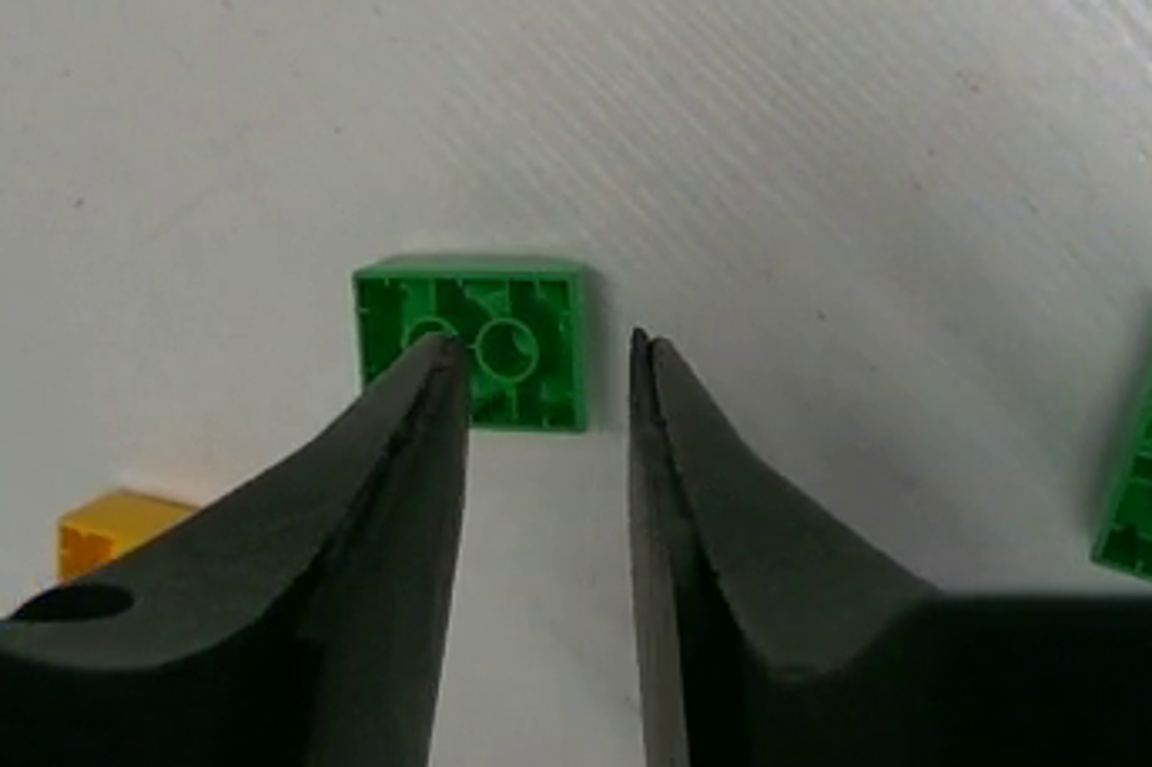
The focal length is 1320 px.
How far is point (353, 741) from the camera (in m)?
0.09
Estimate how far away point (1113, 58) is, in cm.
23.5
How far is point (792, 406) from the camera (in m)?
0.26
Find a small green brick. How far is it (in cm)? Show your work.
Position in the image: (514, 309)
Edge pixels: (472, 259), (472, 423)
Size in the image = 423 - 259 = 164 px
Physical size ≈ 3.4 cm
Distance from the camera = focal length * physical size / size in the image = 1320 * 3.4 / 164 = 27.4 cm
